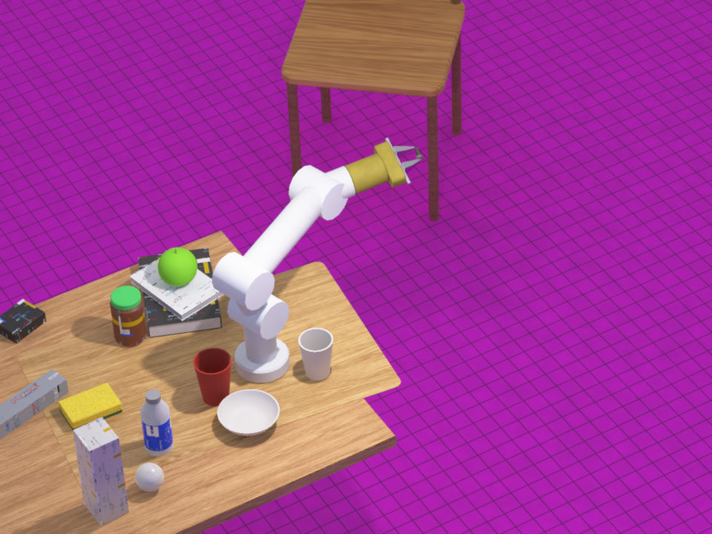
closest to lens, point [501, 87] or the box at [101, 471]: The box at [101, 471]
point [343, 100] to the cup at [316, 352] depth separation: 2.2 m
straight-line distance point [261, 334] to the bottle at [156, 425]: 0.3 m
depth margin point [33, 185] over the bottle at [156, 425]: 2.1 m
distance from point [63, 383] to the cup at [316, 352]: 0.5 m
